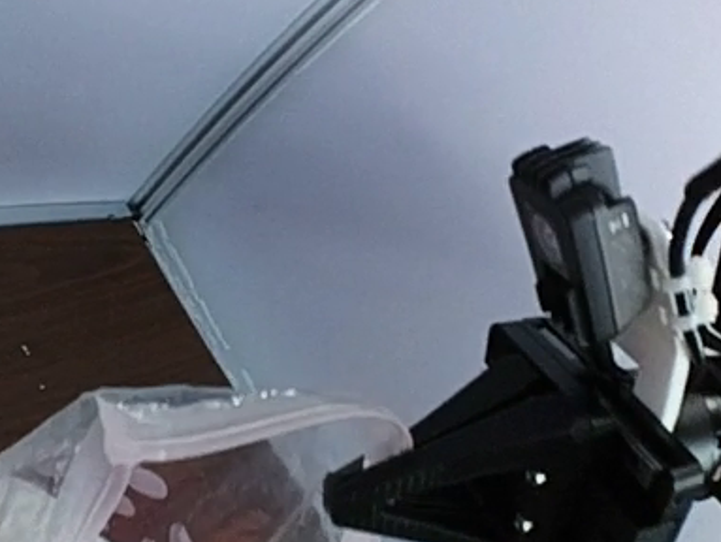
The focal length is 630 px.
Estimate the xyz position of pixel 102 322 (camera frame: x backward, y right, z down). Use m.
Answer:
(-0.574, -0.248, 0.047)

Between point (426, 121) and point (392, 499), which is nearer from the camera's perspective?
point (392, 499)

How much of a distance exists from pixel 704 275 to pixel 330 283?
20.90 inches

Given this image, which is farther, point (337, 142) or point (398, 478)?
point (337, 142)

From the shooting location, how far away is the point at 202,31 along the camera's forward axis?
559 millimetres

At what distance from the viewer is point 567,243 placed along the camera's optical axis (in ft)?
0.517

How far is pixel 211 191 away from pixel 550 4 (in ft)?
1.392

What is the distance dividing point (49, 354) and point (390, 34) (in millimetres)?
449

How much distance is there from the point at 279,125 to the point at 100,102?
203 mm

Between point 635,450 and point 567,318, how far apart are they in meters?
0.046

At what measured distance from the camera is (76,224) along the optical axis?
624 millimetres

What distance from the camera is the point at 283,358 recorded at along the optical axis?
70.9 cm

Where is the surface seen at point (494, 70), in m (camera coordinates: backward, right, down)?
(-0.585, 0.128, -0.195)

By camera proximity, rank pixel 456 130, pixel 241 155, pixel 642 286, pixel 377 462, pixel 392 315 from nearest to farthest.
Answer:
pixel 642 286, pixel 377 462, pixel 456 130, pixel 392 315, pixel 241 155

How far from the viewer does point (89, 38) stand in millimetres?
467

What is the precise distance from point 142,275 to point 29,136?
20.5cm

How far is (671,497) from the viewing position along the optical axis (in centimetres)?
15.8

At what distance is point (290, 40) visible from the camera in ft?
2.108

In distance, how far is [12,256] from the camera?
53.2 centimetres

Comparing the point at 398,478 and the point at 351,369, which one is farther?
the point at 351,369

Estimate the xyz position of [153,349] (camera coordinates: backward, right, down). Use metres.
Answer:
(-0.608, -0.207, 0.076)

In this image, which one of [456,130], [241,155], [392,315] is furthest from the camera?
[241,155]

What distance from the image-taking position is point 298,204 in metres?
0.681
